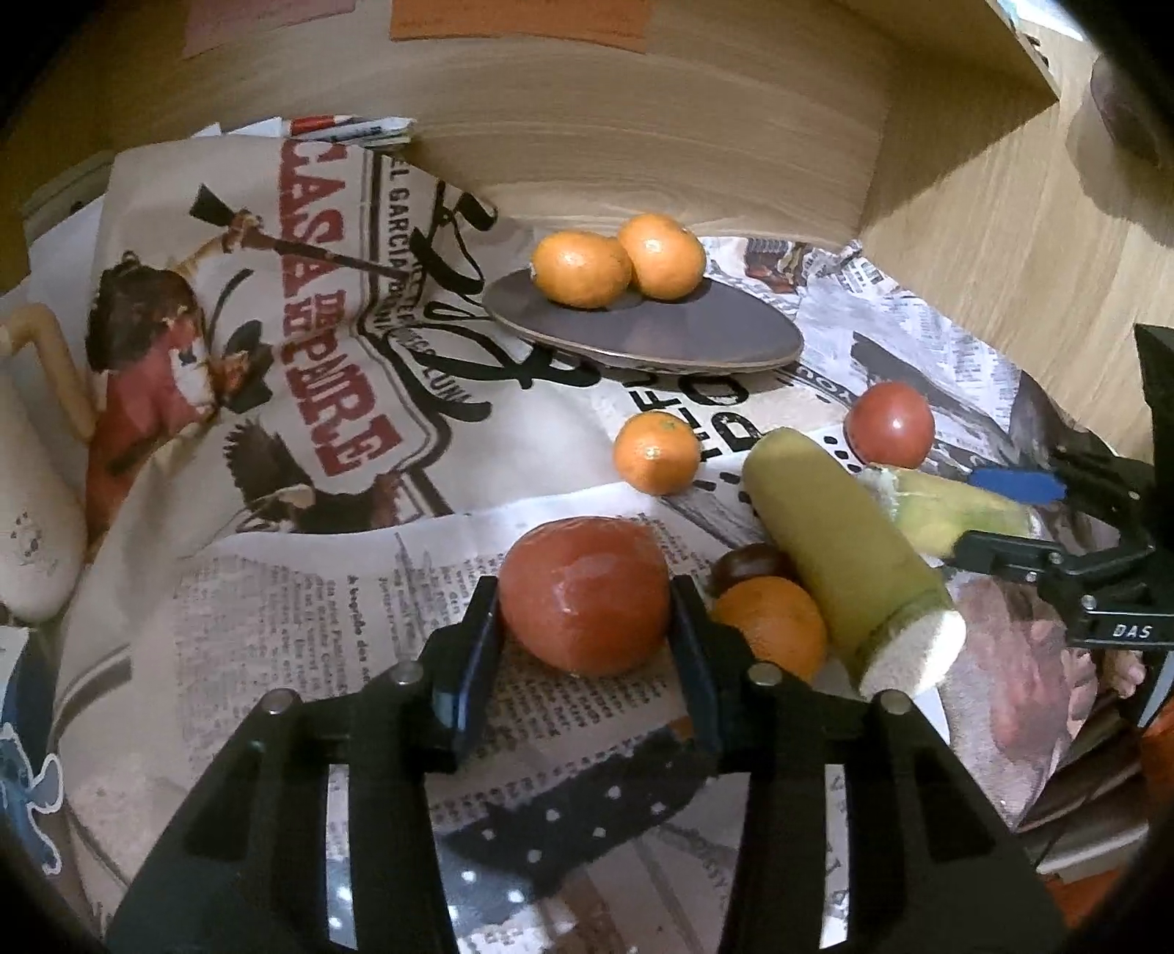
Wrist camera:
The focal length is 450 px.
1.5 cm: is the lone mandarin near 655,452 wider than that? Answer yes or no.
yes
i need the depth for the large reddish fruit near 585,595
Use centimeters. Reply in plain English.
The large reddish fruit near 585,595 lies at roughly 9.4 cm from the camera.
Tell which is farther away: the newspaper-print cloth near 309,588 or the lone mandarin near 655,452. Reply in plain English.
Out of the newspaper-print cloth near 309,588 and the lone mandarin near 655,452, the one further from the camera is the lone mandarin.
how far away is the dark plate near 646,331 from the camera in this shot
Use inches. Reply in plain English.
The dark plate near 646,331 sits 10.5 in from the camera.
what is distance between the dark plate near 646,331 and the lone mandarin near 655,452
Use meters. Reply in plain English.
The actual distance between the dark plate near 646,331 and the lone mandarin near 655,452 is close to 0.128 m.
